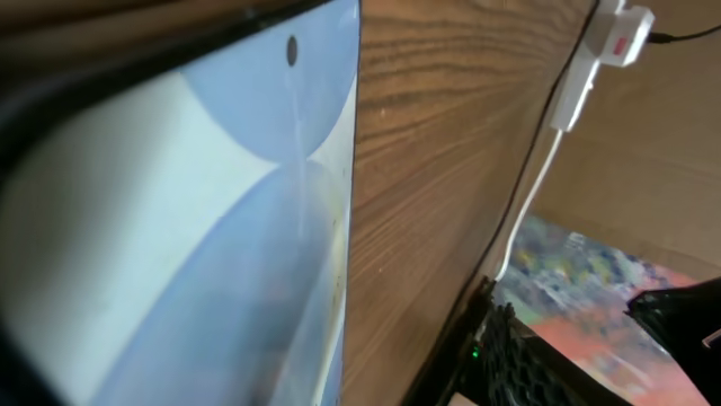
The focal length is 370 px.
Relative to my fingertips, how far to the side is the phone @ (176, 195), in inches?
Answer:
1.0 to the left
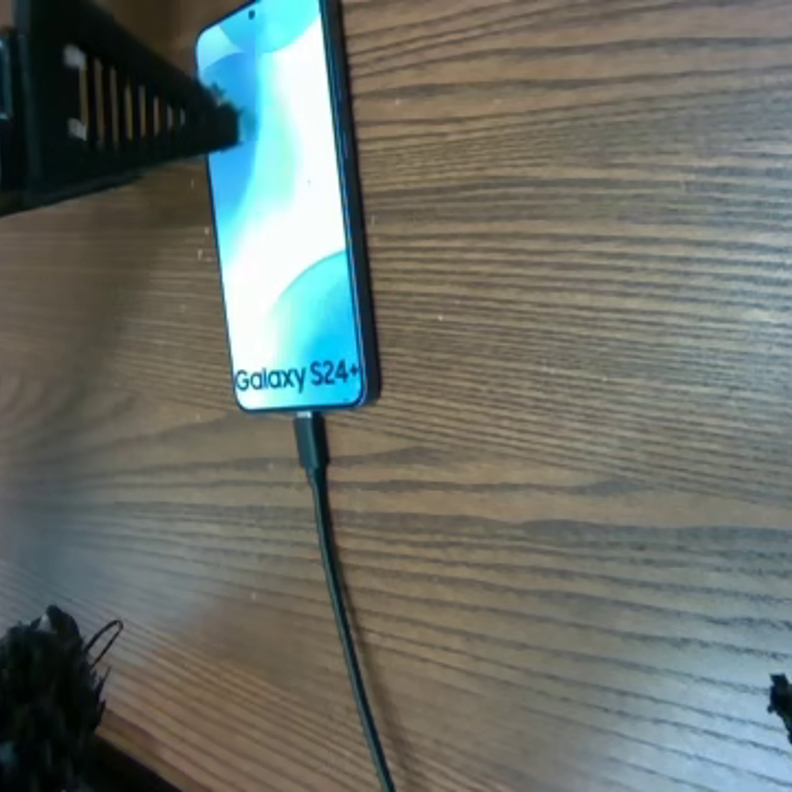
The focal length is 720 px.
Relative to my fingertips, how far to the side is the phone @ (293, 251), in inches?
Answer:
2.5 to the left
